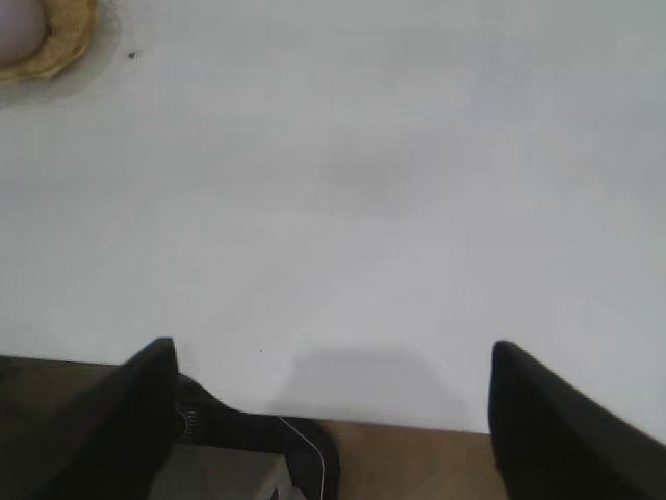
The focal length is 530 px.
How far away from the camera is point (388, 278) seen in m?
0.340

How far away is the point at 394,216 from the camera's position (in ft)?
1.153

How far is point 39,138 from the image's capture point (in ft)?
1.261

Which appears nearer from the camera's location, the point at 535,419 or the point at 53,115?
the point at 535,419

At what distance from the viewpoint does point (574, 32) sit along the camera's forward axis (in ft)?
1.249

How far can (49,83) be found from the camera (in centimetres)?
39.7

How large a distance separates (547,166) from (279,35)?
0.693 feet

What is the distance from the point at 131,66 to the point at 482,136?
0.846ft

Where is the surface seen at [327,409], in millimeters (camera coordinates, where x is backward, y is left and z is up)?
(-321, 6, -103)

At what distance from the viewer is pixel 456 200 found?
0.352 m

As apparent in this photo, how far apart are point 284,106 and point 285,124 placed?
0.045 ft

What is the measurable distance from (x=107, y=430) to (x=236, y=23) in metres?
0.370

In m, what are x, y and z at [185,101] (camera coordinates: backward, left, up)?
(-0.385, 0.108, 0.099)

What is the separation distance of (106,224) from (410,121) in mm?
219

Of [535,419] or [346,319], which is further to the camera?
[346,319]

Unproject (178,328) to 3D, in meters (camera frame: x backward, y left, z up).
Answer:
(-0.341, 0.100, -0.057)

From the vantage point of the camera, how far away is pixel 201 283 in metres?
0.348

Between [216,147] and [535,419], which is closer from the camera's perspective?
[535,419]

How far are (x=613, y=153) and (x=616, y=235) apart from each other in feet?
0.186

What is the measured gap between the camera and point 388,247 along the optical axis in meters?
0.346

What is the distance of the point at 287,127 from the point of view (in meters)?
0.374
